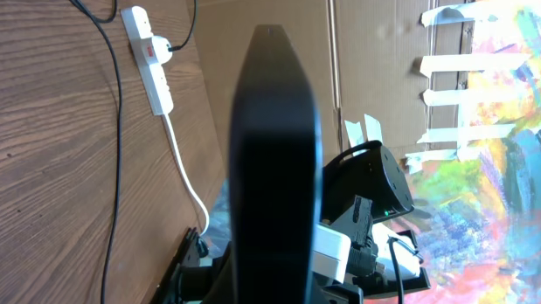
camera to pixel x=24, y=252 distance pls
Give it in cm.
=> Estimated at 29.2cm.
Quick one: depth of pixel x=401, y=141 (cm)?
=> It's about 100.5cm away.
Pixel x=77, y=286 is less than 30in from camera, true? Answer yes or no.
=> Yes
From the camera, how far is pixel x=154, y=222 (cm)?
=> That's 54.2cm.
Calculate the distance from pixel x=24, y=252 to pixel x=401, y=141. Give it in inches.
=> ~40.3in
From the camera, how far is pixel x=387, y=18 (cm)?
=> The camera is 84.7cm from pixel x=387, y=18.
